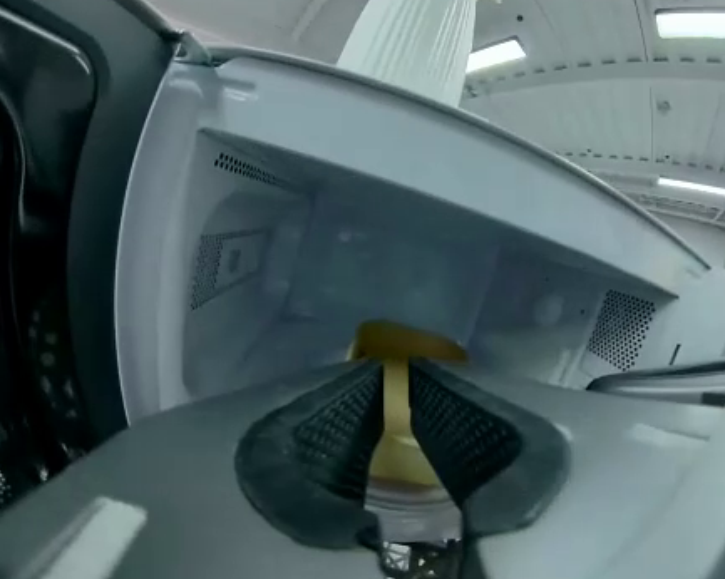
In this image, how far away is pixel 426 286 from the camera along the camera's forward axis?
355 mm

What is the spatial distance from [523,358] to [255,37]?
12.658 feet

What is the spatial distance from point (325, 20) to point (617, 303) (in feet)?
11.218

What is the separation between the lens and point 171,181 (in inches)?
2.99

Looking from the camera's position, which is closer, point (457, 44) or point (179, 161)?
point (179, 161)

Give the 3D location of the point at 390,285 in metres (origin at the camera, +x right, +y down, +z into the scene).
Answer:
(0.039, -0.005, 0.355)

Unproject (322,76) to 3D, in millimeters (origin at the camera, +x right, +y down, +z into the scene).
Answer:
(-16, -70, 67)

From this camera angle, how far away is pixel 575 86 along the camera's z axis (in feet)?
4.522

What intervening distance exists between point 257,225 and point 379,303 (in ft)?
0.653

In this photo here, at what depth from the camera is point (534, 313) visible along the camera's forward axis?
243 millimetres

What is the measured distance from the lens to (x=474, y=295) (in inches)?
14.12

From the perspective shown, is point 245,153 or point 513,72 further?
point 513,72

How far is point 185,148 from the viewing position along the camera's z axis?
7.4 centimetres

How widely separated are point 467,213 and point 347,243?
0.844 ft

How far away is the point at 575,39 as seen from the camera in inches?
38.40

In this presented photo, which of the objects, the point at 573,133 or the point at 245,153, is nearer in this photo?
the point at 245,153

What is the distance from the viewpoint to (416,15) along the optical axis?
3.77 inches
